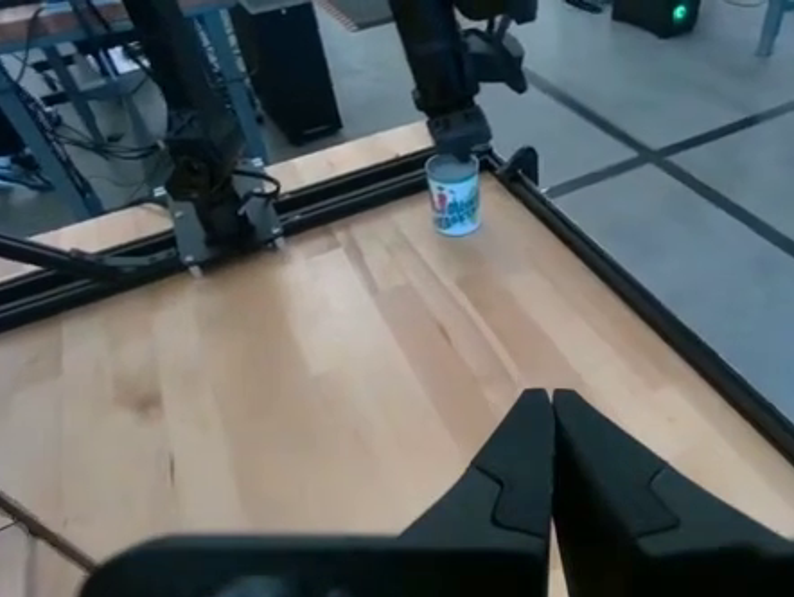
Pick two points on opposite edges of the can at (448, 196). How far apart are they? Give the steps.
Physical size ≈ 5.9 cm
Opposite edges: (430, 196), (478, 196)
Size in pixels = 478 − 430 = 48 px
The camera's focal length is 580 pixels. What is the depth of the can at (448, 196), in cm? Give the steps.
Distance from the camera = focal length × physical size ÷ size in pixels = 580 × 5.9 ÷ 48 = 71.3 cm
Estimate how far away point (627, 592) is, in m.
0.061
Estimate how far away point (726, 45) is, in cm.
322.6
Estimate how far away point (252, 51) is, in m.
2.354
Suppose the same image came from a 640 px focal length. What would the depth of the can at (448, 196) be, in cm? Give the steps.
Distance from the camera = focal length × physical size ÷ size in pixels = 640 × 5.9 ÷ 48 = 78.7 cm
